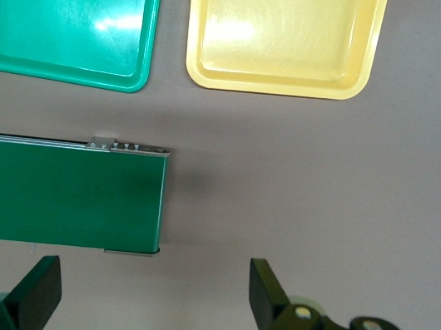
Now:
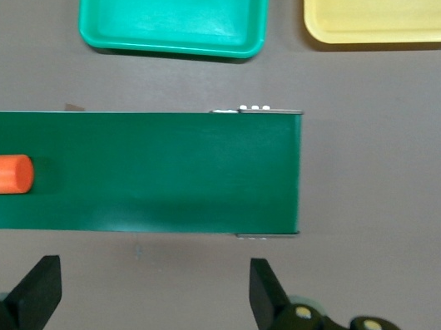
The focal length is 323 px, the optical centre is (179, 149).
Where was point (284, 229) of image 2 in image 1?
[144, 249]
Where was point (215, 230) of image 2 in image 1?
[86, 246]
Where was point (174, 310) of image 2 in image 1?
[64, 294]
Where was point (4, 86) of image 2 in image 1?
out of view
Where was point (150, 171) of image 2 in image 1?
[28, 195]
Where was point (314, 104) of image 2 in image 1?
[194, 136]
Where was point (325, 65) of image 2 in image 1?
[207, 102]
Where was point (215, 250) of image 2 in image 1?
[100, 251]
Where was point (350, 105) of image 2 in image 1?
[227, 141]
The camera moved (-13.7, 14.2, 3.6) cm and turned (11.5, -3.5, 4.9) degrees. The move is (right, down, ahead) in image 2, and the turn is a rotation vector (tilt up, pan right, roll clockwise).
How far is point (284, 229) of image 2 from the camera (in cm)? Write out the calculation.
Match in image 1: (144, 249)
Lens distortion: small
Without the rotation = (144, 249) rotated by (-11.5, 3.5, -4.9) degrees = (174, 327)
Disparity in x = 174 - 284 = -110 px
Pixels from centre = 174 - 179 = -5 px
Depth = (focal length · move right - pixels from centre · move ahead) / disparity = (323 · (-13.7) - (-5) · 3.6) / (-110) = (-4425.1 - (-18)) / (-110) = -4407.1 / (-110) = 40.1 cm
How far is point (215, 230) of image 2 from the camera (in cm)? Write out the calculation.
Match in image 1: (86, 246)
Lens distortion: small
Without the rotation = (86, 246) rotated by (-11.5, 3.5, -4.9) degrees = (112, 328)
Disparity in x = 112 - 215 = -103 px
Pixels from centre = 112 - 179 = -67 px
Depth = (focal length · move right - pixels from centre · move ahead) / disparity = (323 · (-13.7) - (-67) · 3.6) / (-103) = (-4425.1 - (-241.2)) / (-103) = -4183.9 / (-103) = 40.6 cm
